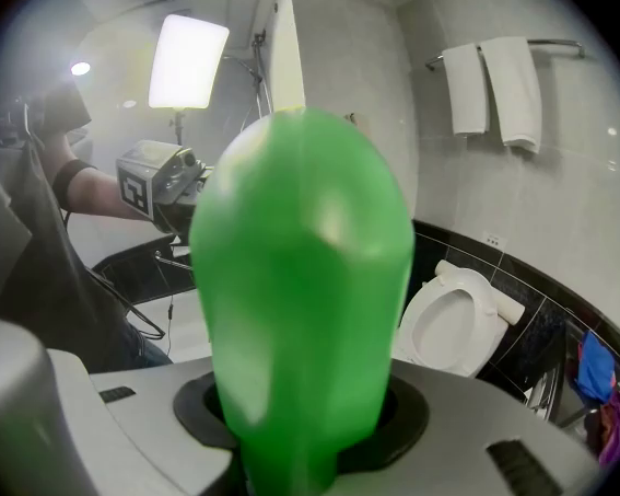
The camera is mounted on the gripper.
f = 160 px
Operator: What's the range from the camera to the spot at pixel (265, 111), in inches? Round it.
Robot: approx. 31 inches
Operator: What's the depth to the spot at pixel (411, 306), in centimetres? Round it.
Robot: approx. 60 centimetres
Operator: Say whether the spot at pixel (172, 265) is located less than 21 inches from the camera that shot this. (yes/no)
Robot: no
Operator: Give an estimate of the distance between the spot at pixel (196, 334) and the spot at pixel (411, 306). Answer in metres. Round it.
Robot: approx. 1.33 metres
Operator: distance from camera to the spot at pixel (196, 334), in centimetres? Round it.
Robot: approx. 93 centimetres
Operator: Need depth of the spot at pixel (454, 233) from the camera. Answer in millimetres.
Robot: approx. 610 millimetres
